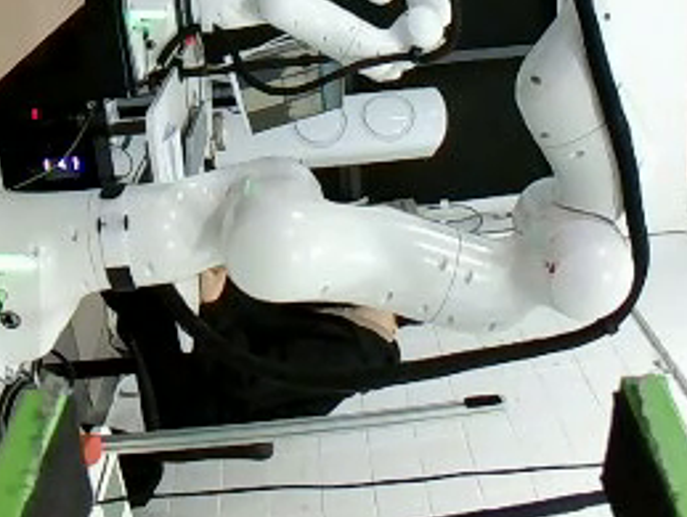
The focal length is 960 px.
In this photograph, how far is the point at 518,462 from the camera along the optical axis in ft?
12.29

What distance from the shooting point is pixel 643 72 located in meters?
4.79

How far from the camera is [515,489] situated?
3.63 m

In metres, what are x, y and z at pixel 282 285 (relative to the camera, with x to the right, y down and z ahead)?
(-0.060, 0.027, 0.949)

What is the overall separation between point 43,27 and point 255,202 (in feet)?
0.89

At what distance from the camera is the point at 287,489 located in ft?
12.41

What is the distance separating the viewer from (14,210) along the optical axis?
97.4 centimetres

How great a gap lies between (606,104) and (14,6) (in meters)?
0.57

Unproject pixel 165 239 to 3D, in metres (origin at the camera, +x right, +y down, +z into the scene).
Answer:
(-0.183, -0.017, 0.982)

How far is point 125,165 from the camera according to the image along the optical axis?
212.4cm

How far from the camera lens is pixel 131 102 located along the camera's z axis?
2.09m

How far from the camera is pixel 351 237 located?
0.96 m

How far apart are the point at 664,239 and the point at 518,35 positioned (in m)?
1.38

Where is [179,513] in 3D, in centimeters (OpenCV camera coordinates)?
(-65.1, 102.7, 372.9)

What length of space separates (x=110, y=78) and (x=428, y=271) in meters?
1.20

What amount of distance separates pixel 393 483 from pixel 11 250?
2.85 metres

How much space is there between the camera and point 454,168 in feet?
17.66
